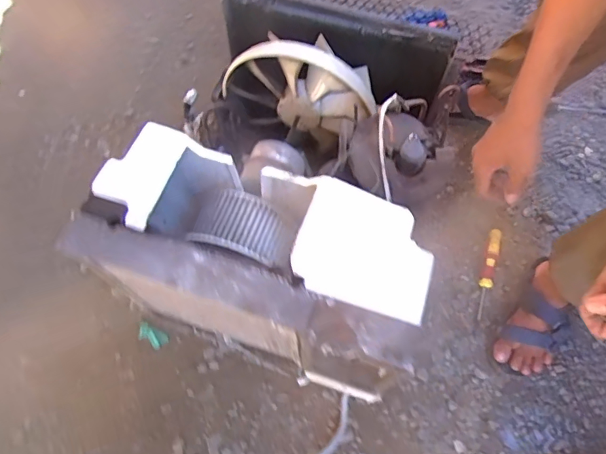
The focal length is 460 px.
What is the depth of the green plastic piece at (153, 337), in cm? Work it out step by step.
Edge pixels: (139, 325), (168, 341)
Physical span parallel to the image plane ≈ 6.1 cm
Apparent span = √((168 − 139)² + (341 − 325)²) = 33 px
Distance from the camera = focal length × physical span ÷ apparent span = 460 × 6.1 ÷ 33 = 85.0 cm
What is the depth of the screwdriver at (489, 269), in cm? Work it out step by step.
Edge pixels: (496, 228), (478, 322)
Physical span parallel to the image plane ≈ 18.2 cm
Apparent span = √((496 − 478)² + (322 − 228)²) = 96 px
Distance from the camera = focal length × physical span ÷ apparent span = 460 × 18.2 ÷ 96 = 87.2 cm
